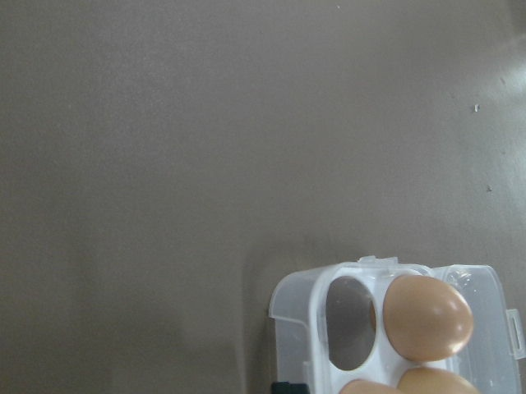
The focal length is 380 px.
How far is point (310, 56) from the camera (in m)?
0.255
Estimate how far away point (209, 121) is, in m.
0.194
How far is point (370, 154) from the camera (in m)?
0.272
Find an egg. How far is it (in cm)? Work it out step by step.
Position in the image: (428, 316)
Edge pixels: (383, 318), (472, 318)
Apparent span = 472 - 383 = 89 px
Actual span ≈ 4.1 cm
Distance from the camera = focal length × actual span / apparent span = 380 × 4.1 / 89 = 17.5 cm
